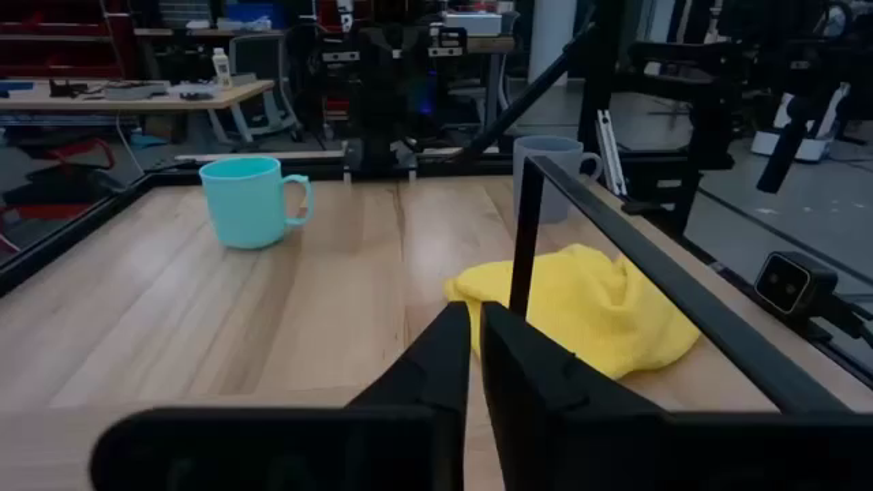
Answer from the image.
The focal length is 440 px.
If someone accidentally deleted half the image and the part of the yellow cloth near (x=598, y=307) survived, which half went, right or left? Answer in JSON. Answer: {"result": "left"}
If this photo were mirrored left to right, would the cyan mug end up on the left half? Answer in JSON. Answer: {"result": "no"}
